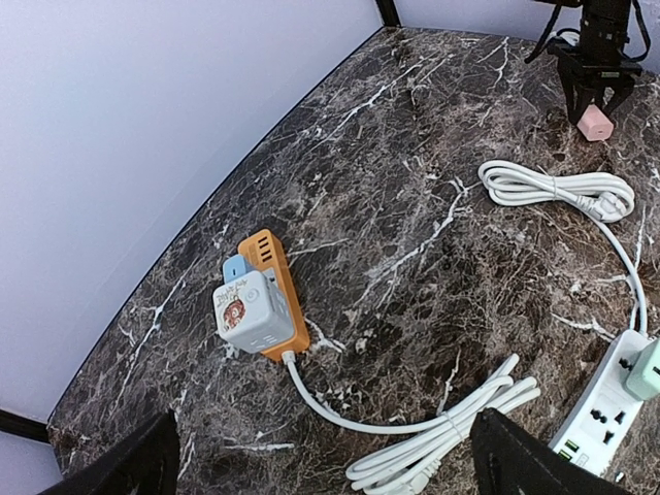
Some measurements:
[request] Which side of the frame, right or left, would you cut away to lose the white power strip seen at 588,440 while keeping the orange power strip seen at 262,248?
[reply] right
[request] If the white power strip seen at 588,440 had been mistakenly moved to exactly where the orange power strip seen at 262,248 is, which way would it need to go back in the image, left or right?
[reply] right
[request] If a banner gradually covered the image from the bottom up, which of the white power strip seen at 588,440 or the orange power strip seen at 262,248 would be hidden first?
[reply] the white power strip
